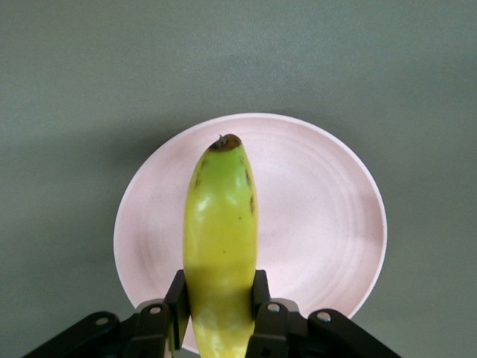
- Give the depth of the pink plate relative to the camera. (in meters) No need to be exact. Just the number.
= 0.22
